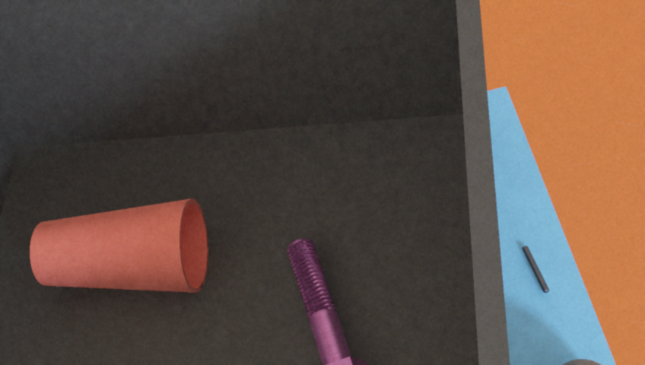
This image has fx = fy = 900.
the bolt seen at (x=319, y=305) ↔ the cup seen at (x=125, y=249) distance (mm)	139
point (x=573, y=351) ↔ point (x=334, y=353) distance (mm)	157
point (x=165, y=265) ↔ point (x=502, y=135) distance (mm)	274
point (x=526, y=217) ↔ point (x=552, y=150) distance (mm)	821
the cup seen at (x=125, y=249) range from camera (mm)	618
less depth (point (x=334, y=353) vs point (x=502, y=135))	point (x=334, y=353)
